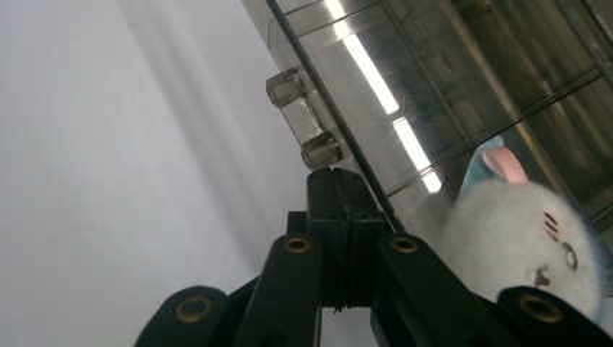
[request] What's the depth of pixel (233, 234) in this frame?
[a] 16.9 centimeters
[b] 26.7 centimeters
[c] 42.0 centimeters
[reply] [a]
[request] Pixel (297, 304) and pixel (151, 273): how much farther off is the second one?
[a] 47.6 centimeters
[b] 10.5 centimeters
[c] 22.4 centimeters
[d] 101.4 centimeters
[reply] [b]
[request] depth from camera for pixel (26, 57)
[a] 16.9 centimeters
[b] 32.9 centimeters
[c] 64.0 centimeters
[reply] [a]
